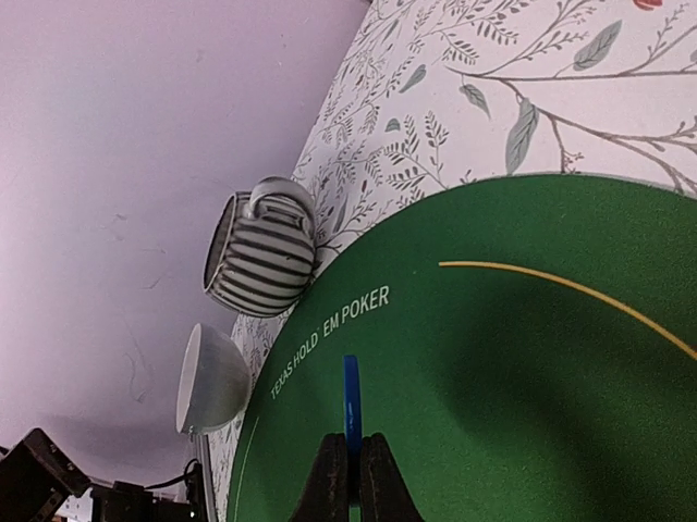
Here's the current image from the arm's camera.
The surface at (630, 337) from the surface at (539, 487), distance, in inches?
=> 2.1in
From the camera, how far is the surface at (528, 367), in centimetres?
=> 10.8cm
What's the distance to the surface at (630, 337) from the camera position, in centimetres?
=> 8.1cm
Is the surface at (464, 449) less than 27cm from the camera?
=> Yes
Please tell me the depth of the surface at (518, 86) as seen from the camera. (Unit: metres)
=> 0.149m
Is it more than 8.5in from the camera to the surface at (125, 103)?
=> Yes
